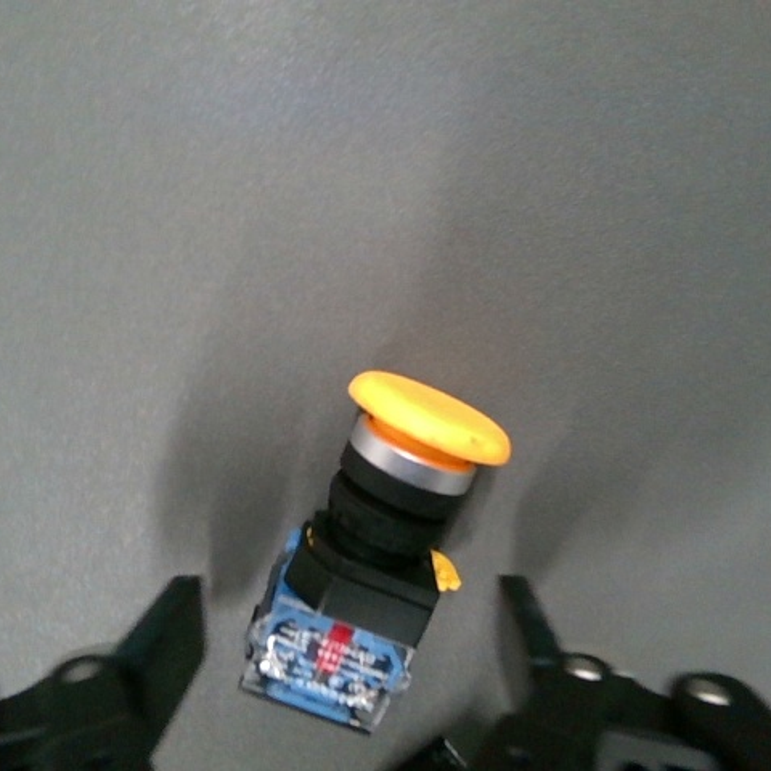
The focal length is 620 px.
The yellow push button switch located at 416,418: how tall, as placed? Its top is 0.033 m up.
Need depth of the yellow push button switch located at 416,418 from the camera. Its depth is about 0.127 m.
